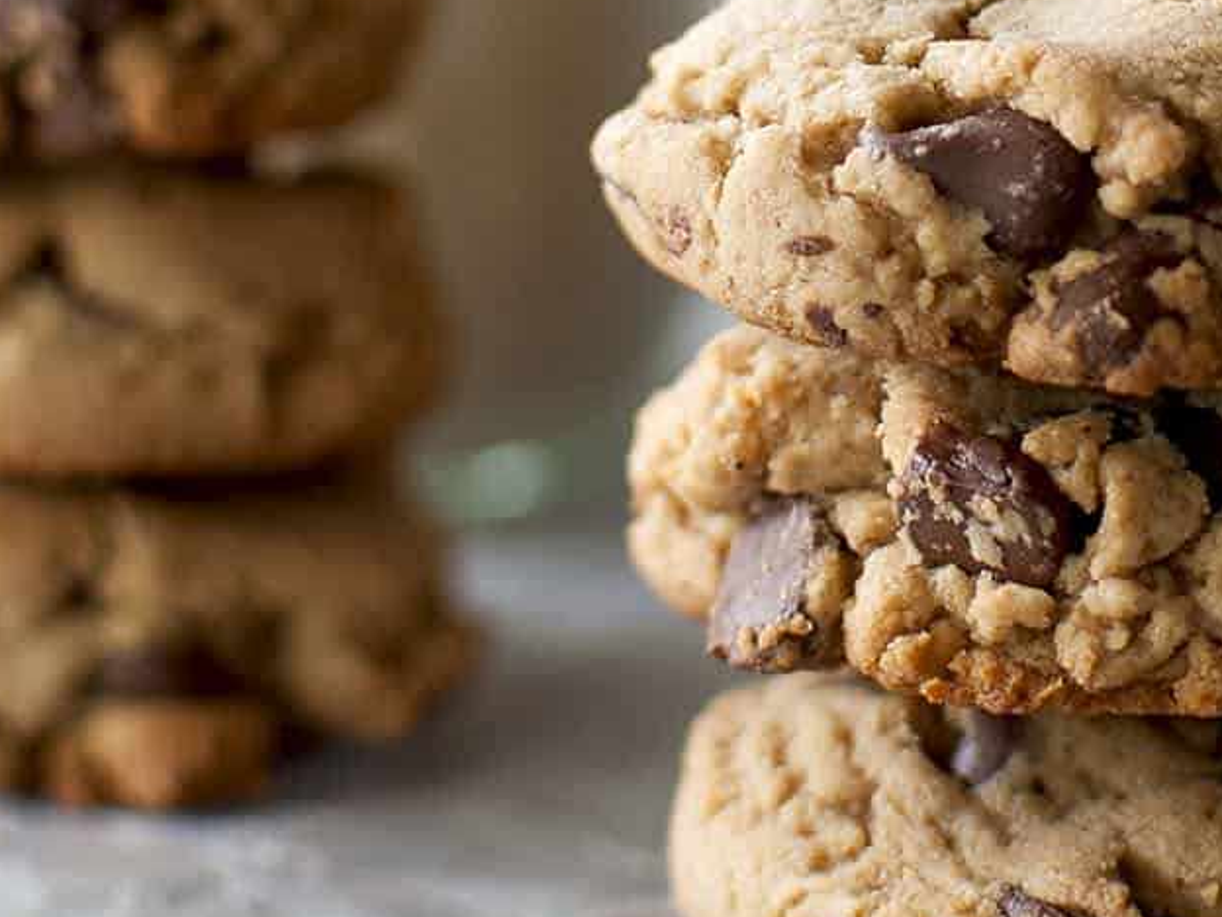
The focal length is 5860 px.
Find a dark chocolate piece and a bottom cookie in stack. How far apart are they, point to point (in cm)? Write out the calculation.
Dark chocolate piece: pixel (1001, 175), depth: about 41.8 cm
Bottom cookie in stack: pixel (1154, 890), depth: about 43.9 cm
Difference in the image plane: about 5.5 cm
Depth difference = 43.9 - 41.8 = 2.1 cm
Distance = sqrt(difference in the image plane^2 + depth difference^2) = sqrt(5.5^2 + 2.1^2) = 5.9 cm
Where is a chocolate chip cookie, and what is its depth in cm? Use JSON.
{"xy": [1107, 145], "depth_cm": 41.9}
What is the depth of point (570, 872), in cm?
49.3
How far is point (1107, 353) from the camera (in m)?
0.416
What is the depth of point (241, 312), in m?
0.513
